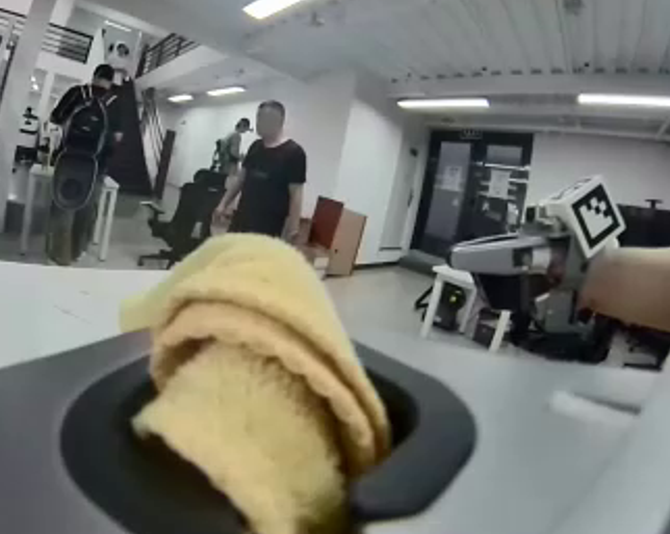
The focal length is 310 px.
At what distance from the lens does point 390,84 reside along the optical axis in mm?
4107

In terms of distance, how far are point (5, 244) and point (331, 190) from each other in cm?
381.4

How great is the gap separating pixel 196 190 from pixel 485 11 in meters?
2.955

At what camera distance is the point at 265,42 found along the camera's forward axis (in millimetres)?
2885

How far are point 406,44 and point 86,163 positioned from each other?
11.039 ft

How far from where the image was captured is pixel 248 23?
2749 millimetres

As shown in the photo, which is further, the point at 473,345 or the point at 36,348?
the point at 473,345

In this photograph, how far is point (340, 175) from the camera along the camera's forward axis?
4.162 m

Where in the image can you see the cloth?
(263, 362)

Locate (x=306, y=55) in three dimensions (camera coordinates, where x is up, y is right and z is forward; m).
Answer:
(2.727, -0.246, 3.460)

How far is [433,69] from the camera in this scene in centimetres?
342.0

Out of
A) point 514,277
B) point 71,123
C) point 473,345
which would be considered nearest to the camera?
point 514,277

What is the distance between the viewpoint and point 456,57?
9.840 feet

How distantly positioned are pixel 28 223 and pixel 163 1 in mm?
2778

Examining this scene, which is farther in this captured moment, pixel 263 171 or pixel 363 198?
pixel 363 198

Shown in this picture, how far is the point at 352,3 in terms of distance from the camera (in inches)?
83.98

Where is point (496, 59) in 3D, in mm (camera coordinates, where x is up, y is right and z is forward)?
(2067, 1900, 2878)

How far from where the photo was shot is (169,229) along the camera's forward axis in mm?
2503
